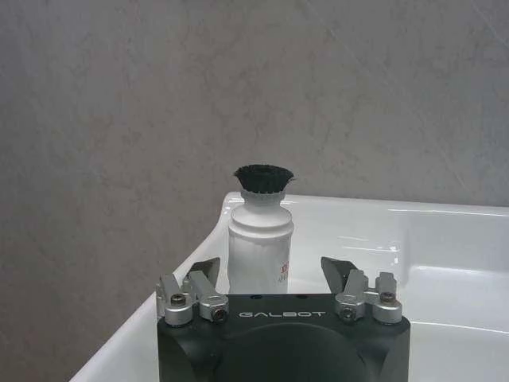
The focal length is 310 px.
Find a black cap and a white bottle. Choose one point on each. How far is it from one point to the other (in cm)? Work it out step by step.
Black cap: pixel (257, 178), depth ≈ 17.1 cm
White bottle: pixel (260, 228), depth ≈ 17.1 cm
Gap across the image ≈ 2.7 cm
Depth gap = 17.1 − 17.1 = 0.0 cm
Total distance = √(gap across the image² + depth gap²) = √(2.7² + 0.0²) = 2.7 cm
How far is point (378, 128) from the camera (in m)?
0.35
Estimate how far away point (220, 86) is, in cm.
38.1
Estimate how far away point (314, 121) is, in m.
0.36
